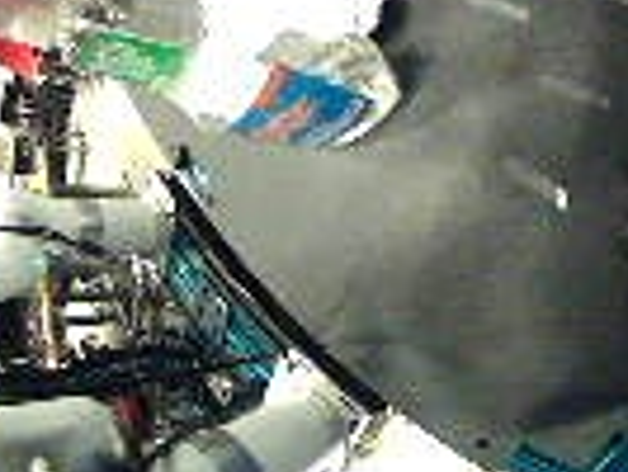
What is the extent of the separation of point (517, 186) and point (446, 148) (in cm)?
5.6

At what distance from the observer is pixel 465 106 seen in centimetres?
21.1

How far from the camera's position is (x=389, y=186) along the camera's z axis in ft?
0.863

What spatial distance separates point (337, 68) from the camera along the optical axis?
0.190m

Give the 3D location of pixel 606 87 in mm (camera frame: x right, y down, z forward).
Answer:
(167, -76, 144)

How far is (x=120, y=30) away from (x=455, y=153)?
8.08 inches

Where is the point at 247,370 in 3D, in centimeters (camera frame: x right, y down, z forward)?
(-10.8, 20.9, 57.8)

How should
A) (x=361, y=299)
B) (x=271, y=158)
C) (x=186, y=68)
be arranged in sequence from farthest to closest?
(x=271, y=158), (x=361, y=299), (x=186, y=68)

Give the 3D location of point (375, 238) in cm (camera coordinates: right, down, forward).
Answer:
(4.6, 0.3, 27.8)

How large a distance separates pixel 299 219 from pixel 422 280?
0.423ft

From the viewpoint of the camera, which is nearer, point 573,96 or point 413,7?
point 573,96

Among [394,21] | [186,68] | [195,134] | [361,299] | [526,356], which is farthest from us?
[195,134]

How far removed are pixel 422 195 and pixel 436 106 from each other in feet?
0.216

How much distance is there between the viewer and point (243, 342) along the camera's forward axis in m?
0.577

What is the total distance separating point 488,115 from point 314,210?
17.3cm

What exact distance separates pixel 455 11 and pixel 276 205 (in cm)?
24.1

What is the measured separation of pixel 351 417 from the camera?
42.6 centimetres

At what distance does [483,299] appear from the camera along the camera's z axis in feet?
0.732

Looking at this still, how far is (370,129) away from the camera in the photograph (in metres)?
0.267

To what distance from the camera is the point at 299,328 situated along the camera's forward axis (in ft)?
1.688

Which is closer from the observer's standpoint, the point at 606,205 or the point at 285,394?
the point at 606,205

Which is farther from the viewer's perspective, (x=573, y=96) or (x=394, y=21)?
(x=394, y=21)

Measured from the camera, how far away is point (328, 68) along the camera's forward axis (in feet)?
0.606
